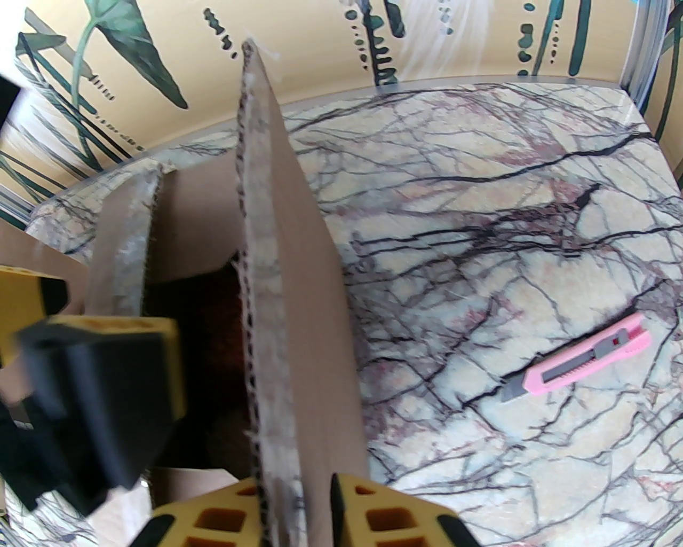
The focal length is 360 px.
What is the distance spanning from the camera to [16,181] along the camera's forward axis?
0.53 metres

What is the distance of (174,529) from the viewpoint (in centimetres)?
5.6

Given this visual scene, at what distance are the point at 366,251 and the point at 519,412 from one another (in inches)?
7.72

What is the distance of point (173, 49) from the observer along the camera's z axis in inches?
13.35

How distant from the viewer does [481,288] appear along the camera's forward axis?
276 mm

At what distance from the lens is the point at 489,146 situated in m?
0.32

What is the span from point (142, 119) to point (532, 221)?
0.51 metres

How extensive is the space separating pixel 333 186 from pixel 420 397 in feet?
0.71

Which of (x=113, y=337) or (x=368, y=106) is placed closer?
(x=113, y=337)

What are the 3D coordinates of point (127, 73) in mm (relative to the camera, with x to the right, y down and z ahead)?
(-234, -265, 361)

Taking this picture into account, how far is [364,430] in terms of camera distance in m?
0.26

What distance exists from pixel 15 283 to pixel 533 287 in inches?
14.49

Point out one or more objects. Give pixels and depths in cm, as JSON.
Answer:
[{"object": "pink utility knife", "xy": [579, 363], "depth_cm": 21.9}]

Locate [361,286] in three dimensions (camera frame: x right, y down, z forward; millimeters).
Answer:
(47, 8, 310)

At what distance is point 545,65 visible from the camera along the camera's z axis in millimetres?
323

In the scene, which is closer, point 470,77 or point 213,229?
point 213,229

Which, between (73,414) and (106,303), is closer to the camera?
(73,414)

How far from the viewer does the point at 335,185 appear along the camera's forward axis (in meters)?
0.35
